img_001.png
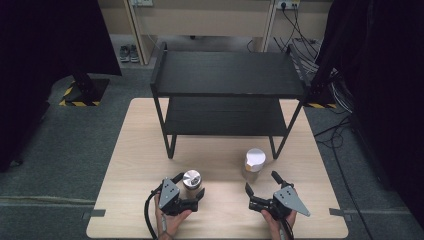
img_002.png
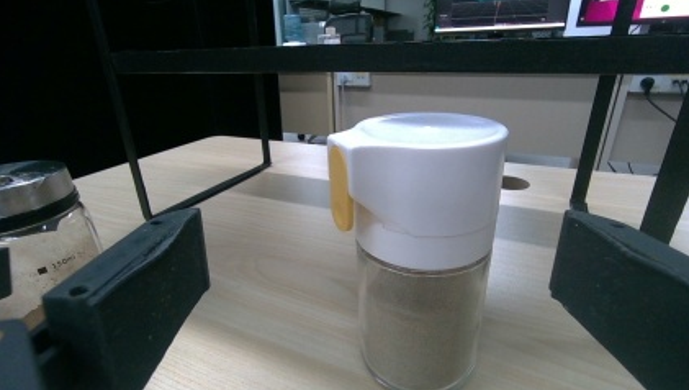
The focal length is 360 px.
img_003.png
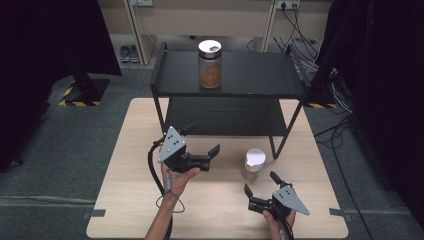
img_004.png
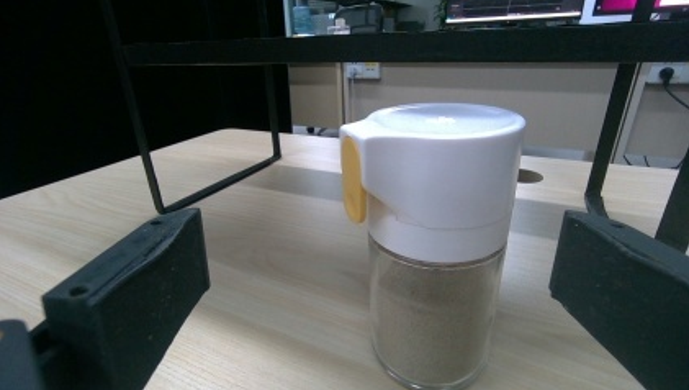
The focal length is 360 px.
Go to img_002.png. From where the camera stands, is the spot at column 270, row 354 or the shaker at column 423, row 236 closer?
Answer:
The shaker at column 423, row 236.
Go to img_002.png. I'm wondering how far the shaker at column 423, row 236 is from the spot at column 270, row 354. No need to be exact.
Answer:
Best guess: 11 cm.
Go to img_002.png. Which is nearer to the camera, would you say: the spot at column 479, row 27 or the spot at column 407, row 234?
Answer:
The spot at column 407, row 234 is closest.
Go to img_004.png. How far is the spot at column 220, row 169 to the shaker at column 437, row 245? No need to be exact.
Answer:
About 37 cm, straight-line.
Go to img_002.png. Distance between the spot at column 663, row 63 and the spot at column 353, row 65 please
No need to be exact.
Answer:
Roughly 14 cm in a straight line.
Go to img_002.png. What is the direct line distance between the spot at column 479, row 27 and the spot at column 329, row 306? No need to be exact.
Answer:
Roughly 201 cm.
